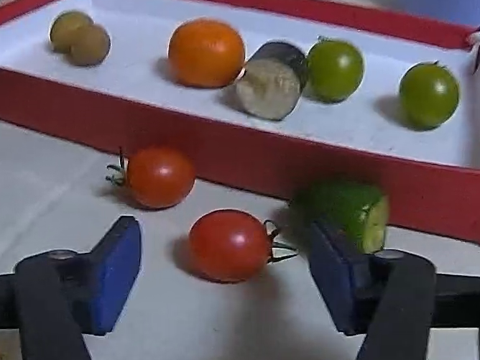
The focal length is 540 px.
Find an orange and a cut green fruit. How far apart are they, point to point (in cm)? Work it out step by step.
Orange: pixel (204, 54), depth ~ 30.2 cm
Cut green fruit: pixel (356, 206), depth ~ 18.1 cm
Difference in the image plane ~ 8.5 cm
Depth difference = 30.2 - 18.1 = 12.1 cm
Distance = sqrt(difference in the image plane**2 + depth difference**2) = sqrt(8.5**2 + 12.1**2) = 14.8 cm
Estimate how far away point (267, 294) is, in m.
0.176
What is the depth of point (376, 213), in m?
0.181
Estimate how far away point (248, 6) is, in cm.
39.2
